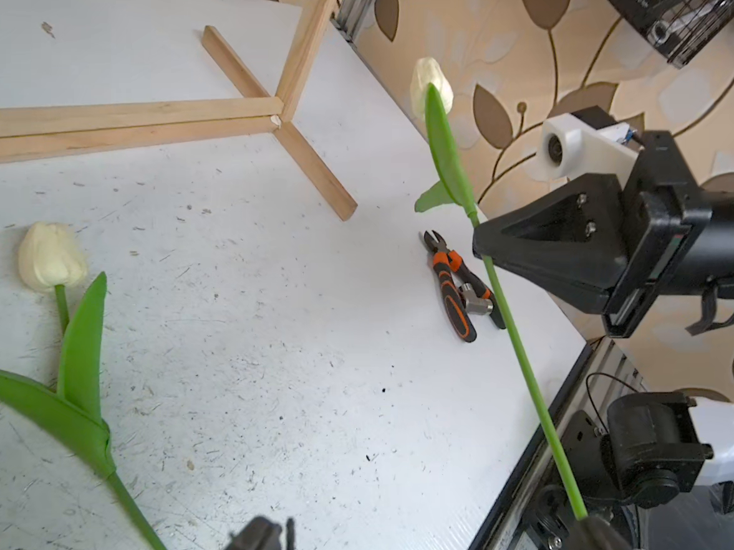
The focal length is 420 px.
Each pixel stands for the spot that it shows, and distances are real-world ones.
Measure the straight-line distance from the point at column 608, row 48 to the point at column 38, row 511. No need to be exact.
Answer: 75 cm
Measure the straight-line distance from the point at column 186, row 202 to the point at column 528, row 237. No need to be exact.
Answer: 32 cm
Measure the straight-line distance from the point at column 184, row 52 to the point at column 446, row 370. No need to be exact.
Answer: 46 cm
